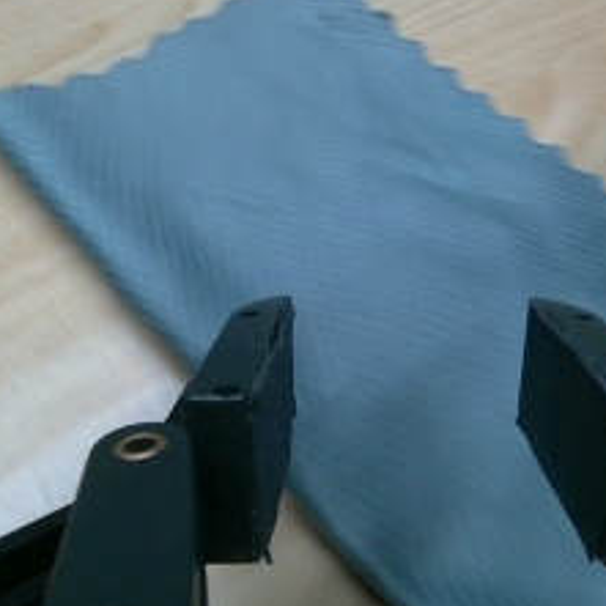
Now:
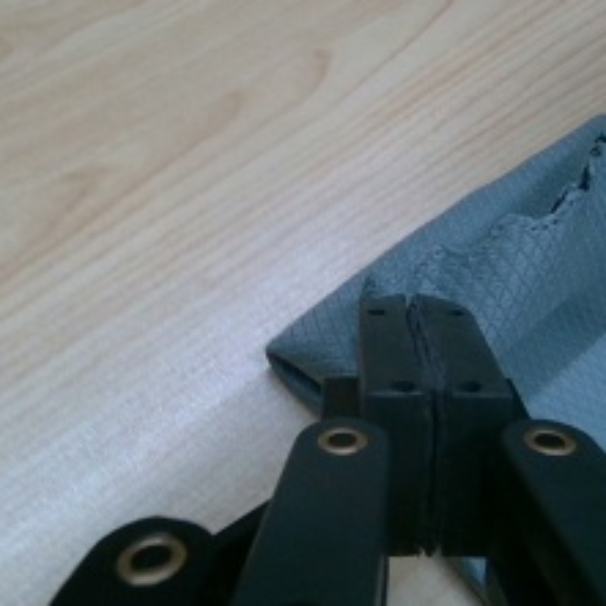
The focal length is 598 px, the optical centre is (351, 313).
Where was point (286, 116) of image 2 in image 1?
[143, 43]
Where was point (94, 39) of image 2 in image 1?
out of view
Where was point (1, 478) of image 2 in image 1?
out of view
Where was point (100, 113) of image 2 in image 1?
out of view
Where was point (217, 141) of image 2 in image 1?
[71, 62]
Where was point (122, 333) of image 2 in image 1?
out of view
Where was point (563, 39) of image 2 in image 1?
out of view
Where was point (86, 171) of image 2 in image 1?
out of view
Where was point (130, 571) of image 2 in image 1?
on the gripper
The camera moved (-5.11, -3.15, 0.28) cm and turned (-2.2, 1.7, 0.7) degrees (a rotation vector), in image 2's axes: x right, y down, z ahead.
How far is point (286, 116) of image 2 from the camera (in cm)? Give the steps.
In image 1: (143, 43)
Lens distortion: small
Without the rotation = (143, 43) rotated by (2.2, -1.7, -0.7) degrees = (115, 14)
Disparity in x = 115 - 286 = -171 px
Pixels from centre = 115 - 351 = -236 px
Depth = (focal length × move right - pixels from centre × move ahead) / disparity = (598 × (-5.11) - (-236) × 0.28) / (-171) = (-3055.78 - (-66.08)) / (-171) = -2989.7 / (-171) = 17.5 cm
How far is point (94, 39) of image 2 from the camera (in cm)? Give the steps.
In image 1: out of view, so can't triangulate
Depth by eye ≈ 18.0 cm
